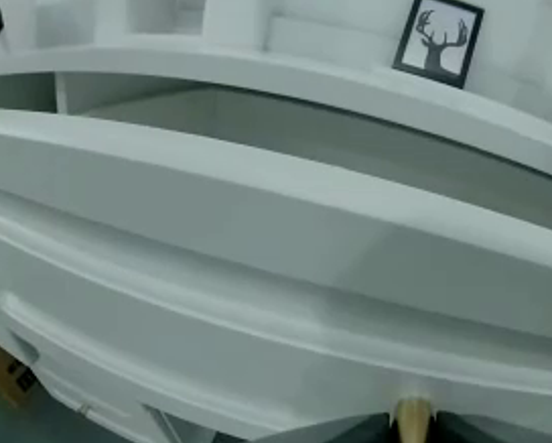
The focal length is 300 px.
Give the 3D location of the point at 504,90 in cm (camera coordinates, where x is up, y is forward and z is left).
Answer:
(32.5, 54.6, -47.8)

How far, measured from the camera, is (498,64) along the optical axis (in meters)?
0.54

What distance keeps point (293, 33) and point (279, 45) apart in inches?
1.71

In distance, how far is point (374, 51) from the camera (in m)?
0.64

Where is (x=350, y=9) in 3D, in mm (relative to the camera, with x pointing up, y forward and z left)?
(489, 645, -127)

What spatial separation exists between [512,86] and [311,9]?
19.61 inches

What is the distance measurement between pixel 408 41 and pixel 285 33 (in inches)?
11.37

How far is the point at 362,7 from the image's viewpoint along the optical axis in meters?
0.63

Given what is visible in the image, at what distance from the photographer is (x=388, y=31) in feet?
2.05

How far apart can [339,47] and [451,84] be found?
26.8 cm

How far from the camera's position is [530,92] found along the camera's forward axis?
1.708 ft

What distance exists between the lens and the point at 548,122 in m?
0.49

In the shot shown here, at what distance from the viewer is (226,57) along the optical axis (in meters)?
0.17

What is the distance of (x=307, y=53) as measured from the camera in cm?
70.7

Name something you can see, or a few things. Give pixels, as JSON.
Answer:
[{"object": "small brass knob", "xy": [410, 427]}]
